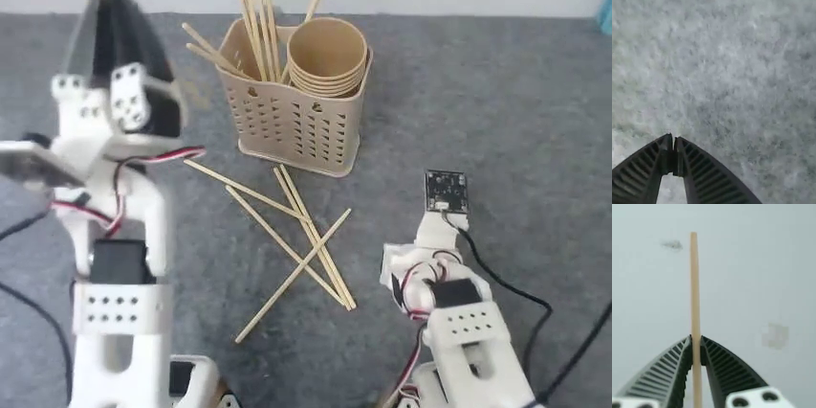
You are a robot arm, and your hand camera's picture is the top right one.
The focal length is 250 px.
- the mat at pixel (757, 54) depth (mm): 149
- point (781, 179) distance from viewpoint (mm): 141
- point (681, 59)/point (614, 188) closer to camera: point (614, 188)
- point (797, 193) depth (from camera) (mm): 140
